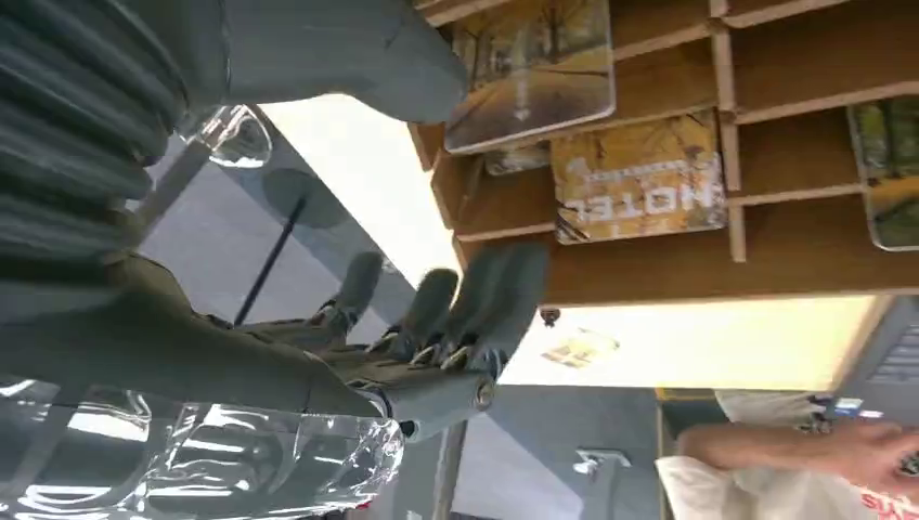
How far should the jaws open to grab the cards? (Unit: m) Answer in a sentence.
The real-world width of the cards is close to 0.053 m.
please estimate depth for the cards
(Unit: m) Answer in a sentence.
The depth of the cards is 0.156 m.
